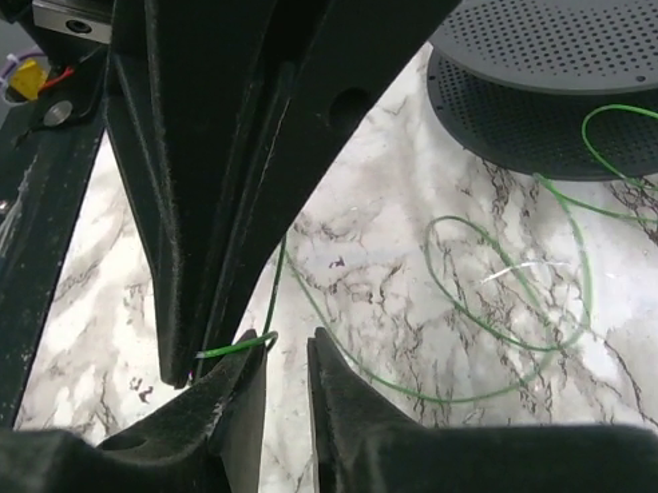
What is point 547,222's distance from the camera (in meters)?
0.287

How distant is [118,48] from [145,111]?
14 millimetres

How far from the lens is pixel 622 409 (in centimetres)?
22.9

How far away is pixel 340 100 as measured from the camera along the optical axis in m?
0.097

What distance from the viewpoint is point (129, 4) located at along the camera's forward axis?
0.103 metres

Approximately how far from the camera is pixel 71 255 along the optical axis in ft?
1.246

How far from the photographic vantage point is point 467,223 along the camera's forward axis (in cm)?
30.0

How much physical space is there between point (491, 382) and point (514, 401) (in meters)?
0.013

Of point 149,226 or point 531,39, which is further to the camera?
point 531,39

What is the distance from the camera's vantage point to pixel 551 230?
0.931ft

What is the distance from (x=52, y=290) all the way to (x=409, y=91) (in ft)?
0.950

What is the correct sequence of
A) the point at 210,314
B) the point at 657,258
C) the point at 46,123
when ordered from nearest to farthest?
the point at 210,314, the point at 657,258, the point at 46,123

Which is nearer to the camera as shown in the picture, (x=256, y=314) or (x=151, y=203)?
(x=151, y=203)

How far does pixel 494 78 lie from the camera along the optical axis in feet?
0.858

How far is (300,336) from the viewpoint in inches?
11.49

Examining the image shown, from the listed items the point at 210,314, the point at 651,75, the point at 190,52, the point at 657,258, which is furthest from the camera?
the point at 657,258

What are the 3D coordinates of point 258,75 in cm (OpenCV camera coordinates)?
(-1.2, -2.9, 9.0)

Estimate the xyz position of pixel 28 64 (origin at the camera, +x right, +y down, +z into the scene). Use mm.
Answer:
(-305, -185, 525)

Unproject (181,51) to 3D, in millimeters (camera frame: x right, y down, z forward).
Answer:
(-23, -30, 82)

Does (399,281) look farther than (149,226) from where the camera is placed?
Yes

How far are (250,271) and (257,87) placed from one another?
39 mm

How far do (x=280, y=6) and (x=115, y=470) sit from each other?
0.071 m

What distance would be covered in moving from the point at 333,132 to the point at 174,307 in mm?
51
